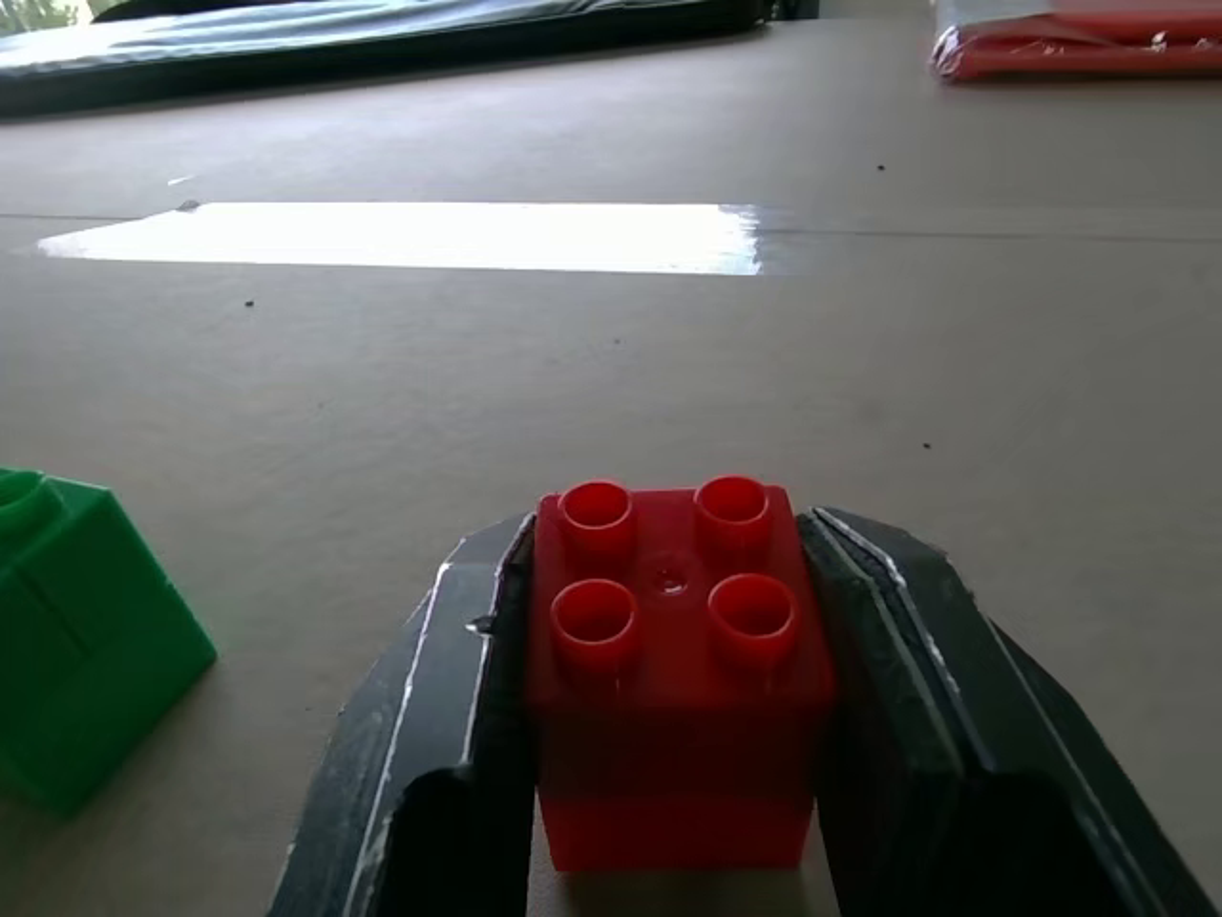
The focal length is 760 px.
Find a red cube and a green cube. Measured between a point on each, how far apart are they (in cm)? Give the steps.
Red cube: pixel (680, 679), depth ≈ 7.2 cm
Green cube: pixel (104, 644), depth ≈ 10.3 cm
Difference in the image plane ≈ 7.6 cm
Depth difference = 10.3 − 7.2 = 3.1 cm
Total distance = √(difference in the image plane² + depth difference²) = √(7.6² + 3.1²) = 8.2 cm
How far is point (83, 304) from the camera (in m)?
0.24
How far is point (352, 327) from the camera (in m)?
0.21
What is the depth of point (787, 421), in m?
0.15
